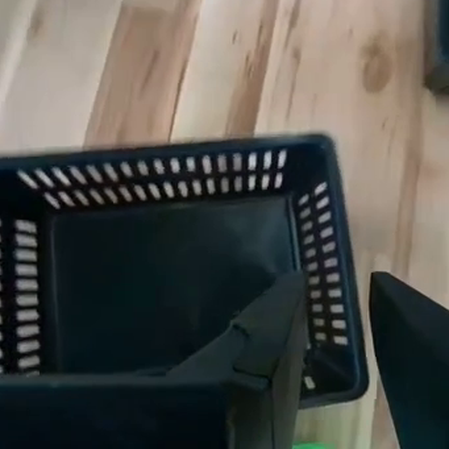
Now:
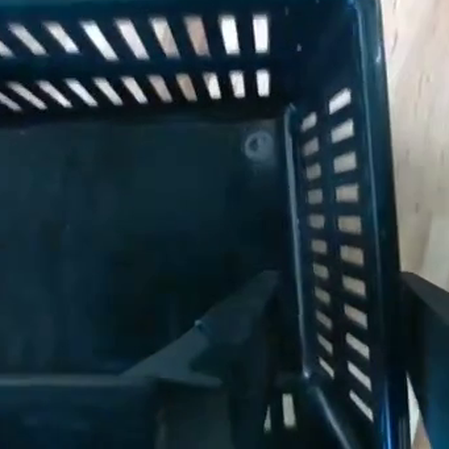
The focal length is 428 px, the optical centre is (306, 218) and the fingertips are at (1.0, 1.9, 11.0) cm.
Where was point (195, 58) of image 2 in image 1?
[232, 171]
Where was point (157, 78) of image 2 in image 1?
[211, 181]
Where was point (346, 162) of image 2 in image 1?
[326, 217]
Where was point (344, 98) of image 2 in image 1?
[323, 187]
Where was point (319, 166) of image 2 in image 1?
[310, 222]
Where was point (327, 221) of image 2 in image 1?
[316, 252]
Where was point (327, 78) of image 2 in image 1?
[313, 177]
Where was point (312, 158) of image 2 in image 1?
[306, 218]
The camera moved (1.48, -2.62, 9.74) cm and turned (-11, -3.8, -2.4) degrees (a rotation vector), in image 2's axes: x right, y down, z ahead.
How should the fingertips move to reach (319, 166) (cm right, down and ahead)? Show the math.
In image 1: (310, 222)
Lens distortion: small, but the parallax is too slight for a reliable depth
Depth ≈ 11.2 cm
Right of the camera = (x - centre x) × depth / focal length = (319 - 306) × 11.2 / 428 = 0.3 cm
Down from the camera = (y - centre y) × depth / focal length = (166 - 218) × 11.2 / 428 = -1.4 cm
Offset = (right, down, depth) - fingertips = (0.3, -1.4, 11.2) - (1.0, 1.9, 11.0) = (-0.7, -3.3, 0.2) cm
Between the fingers? no
